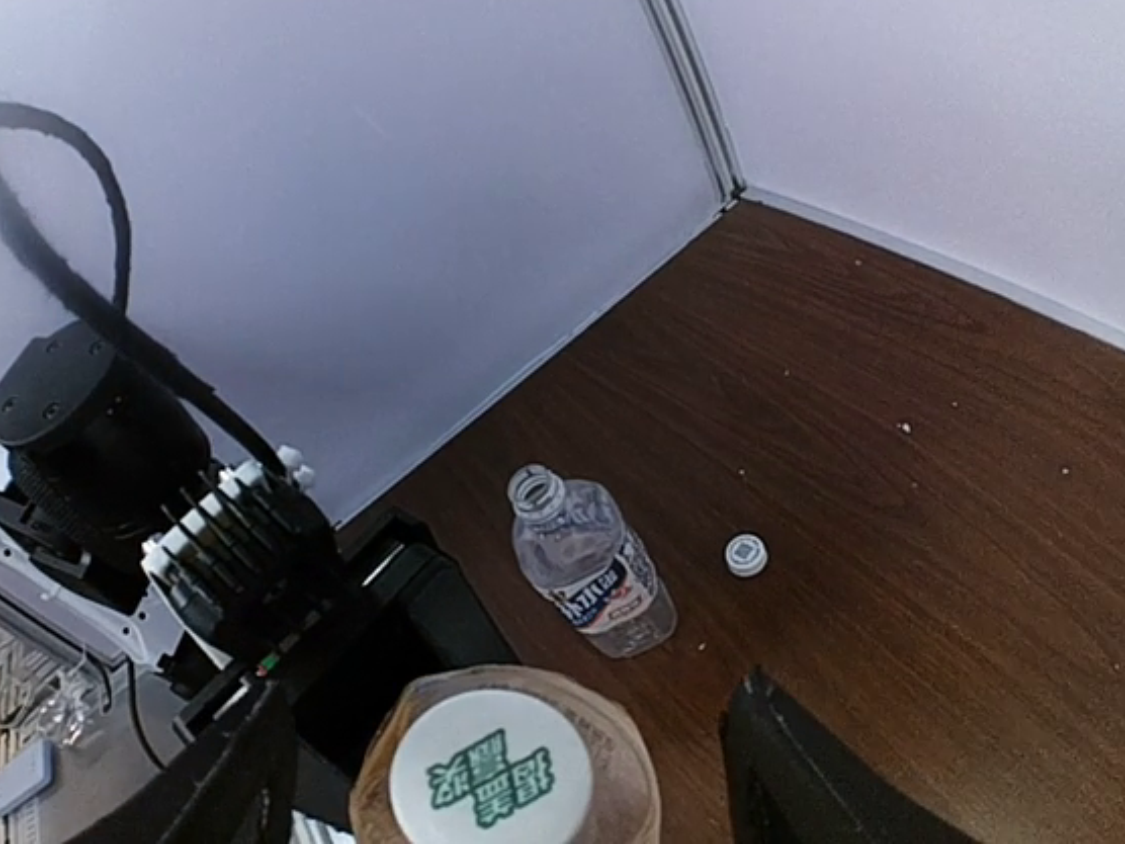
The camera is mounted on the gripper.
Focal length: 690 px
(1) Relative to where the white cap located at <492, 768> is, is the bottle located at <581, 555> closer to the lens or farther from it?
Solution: farther
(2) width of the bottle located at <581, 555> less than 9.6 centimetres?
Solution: yes
